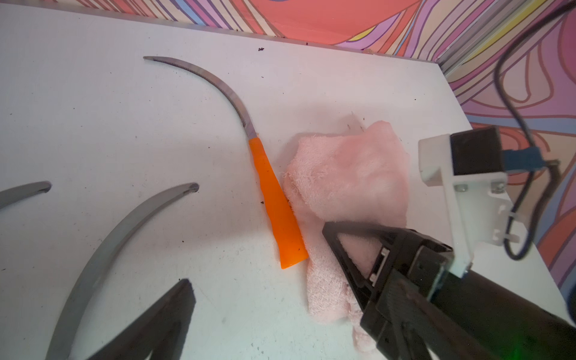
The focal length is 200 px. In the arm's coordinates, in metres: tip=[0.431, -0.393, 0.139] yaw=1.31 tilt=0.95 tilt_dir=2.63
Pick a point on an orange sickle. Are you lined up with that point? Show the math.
Orange sickle: pixel (277, 212)
Where the gripper would land if it went straight down: (249, 283)
Gap right in the picture ≈ 0.024 m
Gap up in the picture ≈ 0.068 m
Picture right, in the arm's axes = (cos(yaw), sin(yaw)) = (cos(1.31), sin(1.31)) = (0.258, 0.966)
Picture up, in the arm's axes = (-sin(yaw), cos(yaw)) = (-0.966, 0.258)
Move = gap right · picture right + gap up · picture up = 0.024 · (0.258, 0.966) + 0.068 · (-0.966, 0.258) = (-0.059, 0.041) m
New position = tip + move = (0.431, -0.393) + (-0.059, 0.041) = (0.372, -0.352) m
Length of the move = √((-0.059)² + 0.041²) = 0.072 m
Lined up (within 0.02 m)? 0.072 ≥ 0.02, so no
